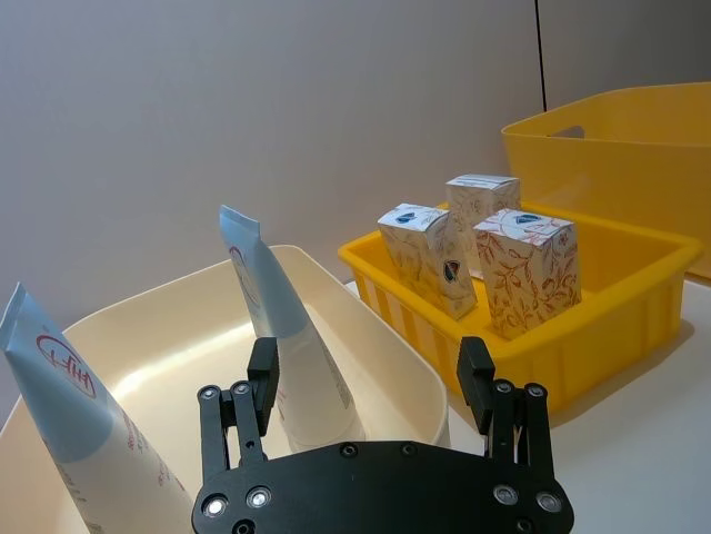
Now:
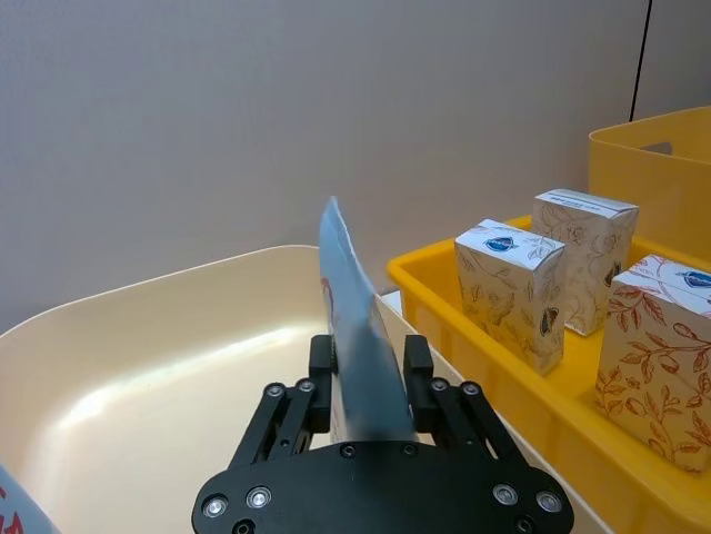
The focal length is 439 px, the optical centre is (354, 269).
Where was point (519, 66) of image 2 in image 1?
[431, 85]
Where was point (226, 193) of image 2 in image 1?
[212, 213]
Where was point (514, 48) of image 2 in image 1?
[424, 72]
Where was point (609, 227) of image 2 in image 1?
[493, 196]
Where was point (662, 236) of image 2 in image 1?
[563, 201]
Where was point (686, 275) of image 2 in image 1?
[519, 217]
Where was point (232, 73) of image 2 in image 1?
[205, 125]
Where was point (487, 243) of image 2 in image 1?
[397, 219]
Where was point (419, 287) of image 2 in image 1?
[362, 263]
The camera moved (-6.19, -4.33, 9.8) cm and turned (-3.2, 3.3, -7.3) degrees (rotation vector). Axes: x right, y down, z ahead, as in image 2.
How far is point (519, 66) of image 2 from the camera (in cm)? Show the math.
Match in image 1: (431, 85)
Lens distortion: small
With the camera's turn undone = (431, 85) rotated by (3.2, -3.3, 7.3) degrees = (431, 68)
Disparity in x = 431 - 519 = -88 px
Pixels from centre = 431 - 354 = 77 px
Depth = (focal length × move right - pixels from centre × move ahead) / disparity = (439 × (-6.19) - 77 × 9.8) / (-88) = (-2717.41 - 754.6) / (-88) = -3472.01 / (-88) = 39.5 cm
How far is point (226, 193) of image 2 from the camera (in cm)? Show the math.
Match in image 1: (212, 213)
Lens distortion: small
With the camera's turn undone = (212, 213) rotated by (3.2, -3.3, 7.3) degrees = (192, 167)
Disparity in x = 192 - 226 = -34 px
Pixels from centre = 192 - 354 = -162 px
Depth = (focal length × move right - pixels from centre × move ahead) / disparity = (439 × (-6.19) - (-162) × 9.8) / (-34) = (-2717.41 - (-1587.6)) / (-34) = -1129.81 / (-34) = 33.2 cm
